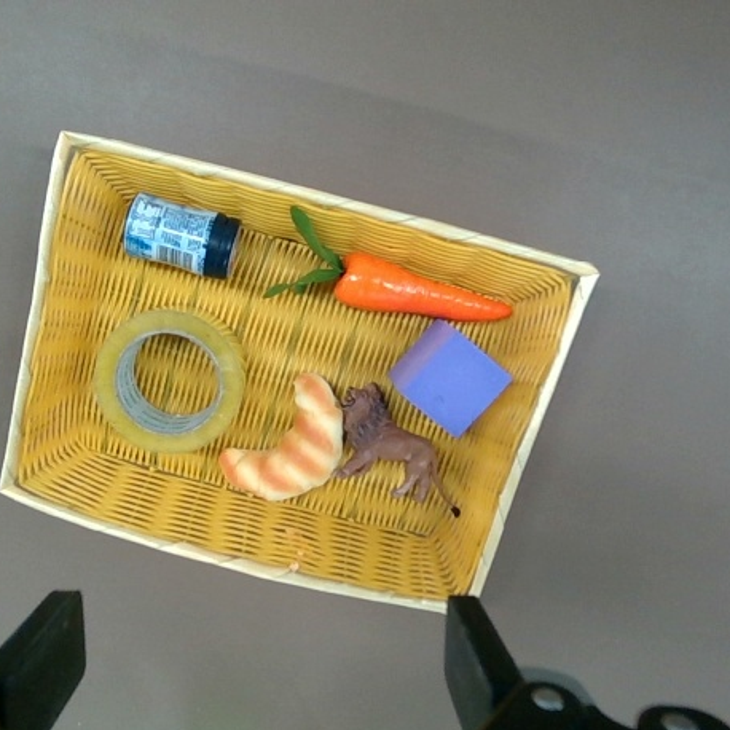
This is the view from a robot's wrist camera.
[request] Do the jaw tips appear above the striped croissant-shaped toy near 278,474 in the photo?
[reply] No
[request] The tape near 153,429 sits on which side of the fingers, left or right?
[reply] Left
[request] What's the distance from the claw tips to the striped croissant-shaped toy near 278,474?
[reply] 33.5cm
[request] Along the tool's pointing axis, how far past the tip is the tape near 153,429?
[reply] 31.5cm
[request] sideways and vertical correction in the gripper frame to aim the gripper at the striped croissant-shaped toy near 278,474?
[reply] Left by 1.3cm, then down by 5.1cm
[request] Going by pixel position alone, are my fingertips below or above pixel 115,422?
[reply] Below
